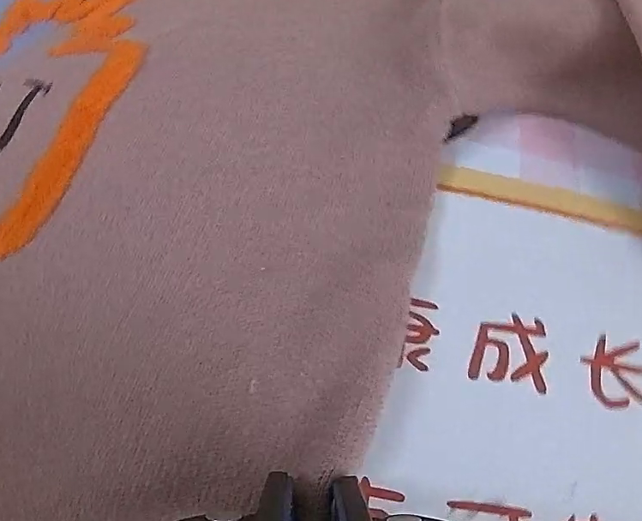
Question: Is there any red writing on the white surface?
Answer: Yes, there are red Chinese characters on it.

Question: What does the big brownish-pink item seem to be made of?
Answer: Soft knitted fabric

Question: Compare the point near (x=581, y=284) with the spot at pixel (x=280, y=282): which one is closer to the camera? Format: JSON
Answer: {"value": "spot at pixel (x=280, y=282)"}

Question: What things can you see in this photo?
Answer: A garment, a white surface with writing, checked material, dark gripper tips

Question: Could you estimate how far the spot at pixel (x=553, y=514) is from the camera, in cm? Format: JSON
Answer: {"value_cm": 16.0}

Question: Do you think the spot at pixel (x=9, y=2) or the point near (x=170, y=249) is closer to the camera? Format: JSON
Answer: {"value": "point near (x=170, y=249)"}

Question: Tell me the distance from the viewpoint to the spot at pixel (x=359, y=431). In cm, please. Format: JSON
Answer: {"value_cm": 15.7}

